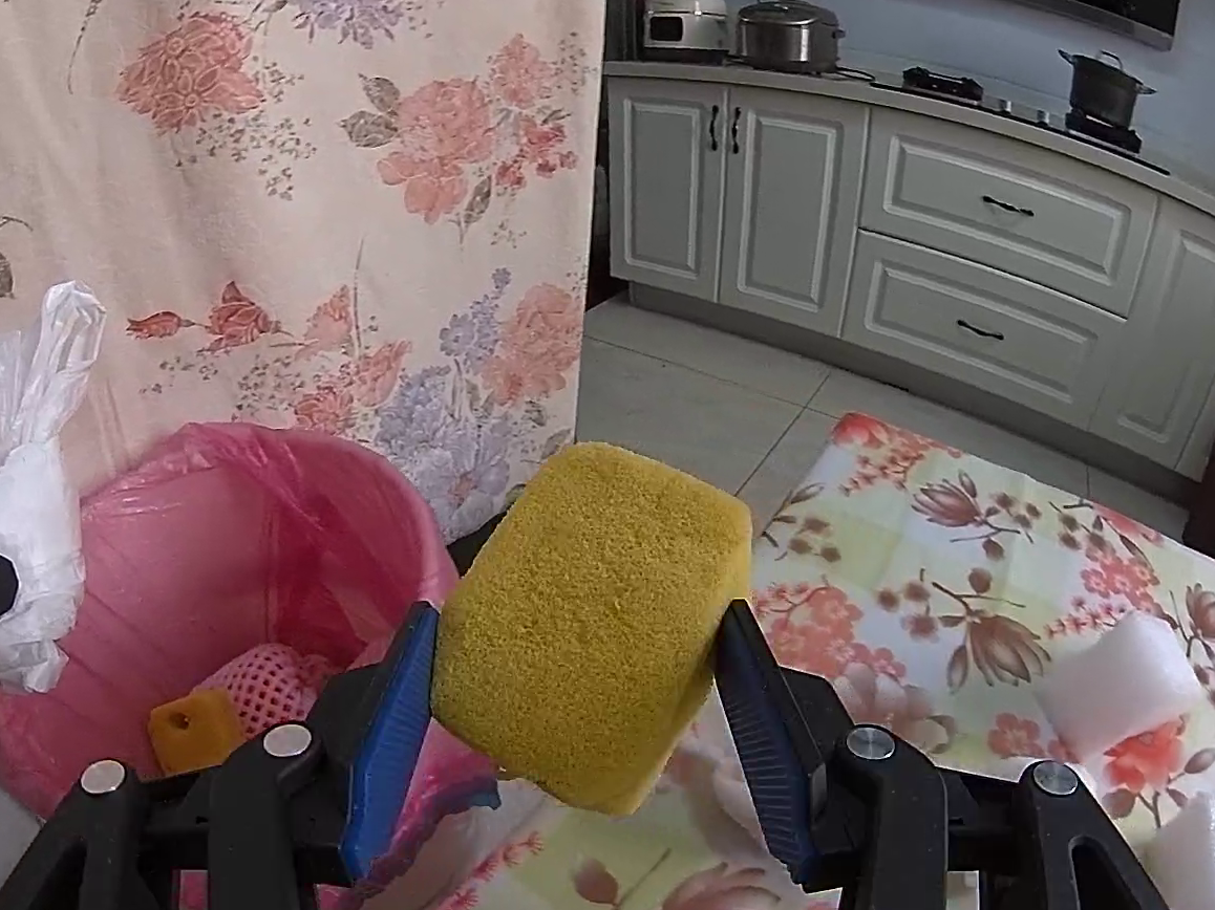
Calculate the distance from the flowery cloth at [941, 565] to the chunky yellow sponge at [600, 618].
A. 0.306 metres
B. 0.110 metres
C. 0.184 metres
D. 0.066 metres

A

How far does the camera sit from the flowery cloth?
A. 0.633 metres
B. 0.332 metres
C. 1.208 metres

B

The chunky yellow sponge width?
A. 0.031 metres
B. 0.049 metres
C. 0.078 metres
D. 0.122 metres

B

Find the depth of the chunky yellow sponge.
A. 0.110 metres
B. 0.340 metres
C. 0.599 metres
D. 0.194 metres

A

